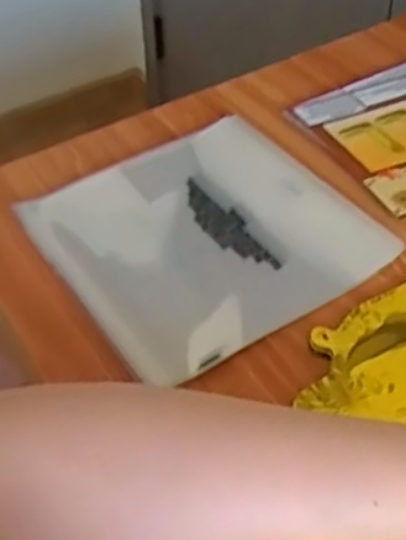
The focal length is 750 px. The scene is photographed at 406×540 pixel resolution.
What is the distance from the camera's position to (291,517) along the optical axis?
1.159 feet

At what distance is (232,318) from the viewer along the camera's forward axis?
0.469 meters

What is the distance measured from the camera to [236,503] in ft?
1.161

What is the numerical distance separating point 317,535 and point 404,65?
46.8cm

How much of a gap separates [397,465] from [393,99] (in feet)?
1.271

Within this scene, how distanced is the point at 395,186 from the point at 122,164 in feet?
0.699

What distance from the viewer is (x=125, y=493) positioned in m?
0.353

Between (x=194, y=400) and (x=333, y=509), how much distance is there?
8.4cm

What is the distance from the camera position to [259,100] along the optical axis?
2.157ft

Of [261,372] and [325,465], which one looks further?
[261,372]

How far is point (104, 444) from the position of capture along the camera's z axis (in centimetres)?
35.9

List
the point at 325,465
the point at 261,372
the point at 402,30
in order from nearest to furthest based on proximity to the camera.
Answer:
the point at 325,465 → the point at 261,372 → the point at 402,30

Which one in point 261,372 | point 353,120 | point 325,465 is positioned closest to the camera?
point 325,465

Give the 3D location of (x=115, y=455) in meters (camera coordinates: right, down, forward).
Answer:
(-0.041, 0.088, 0.357)

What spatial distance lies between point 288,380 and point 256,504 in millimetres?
123

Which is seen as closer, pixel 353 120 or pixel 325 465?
pixel 325 465

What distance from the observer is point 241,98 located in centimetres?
66.3

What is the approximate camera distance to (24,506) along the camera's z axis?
0.350 metres

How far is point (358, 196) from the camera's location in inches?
21.92

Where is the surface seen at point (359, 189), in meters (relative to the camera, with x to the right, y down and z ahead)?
(0.118, -0.061, 0.563)

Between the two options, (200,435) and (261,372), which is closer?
(200,435)

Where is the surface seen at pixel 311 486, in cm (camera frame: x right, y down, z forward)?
(5.1, 10.1, 35.5)

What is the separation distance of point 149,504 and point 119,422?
4.1 cm
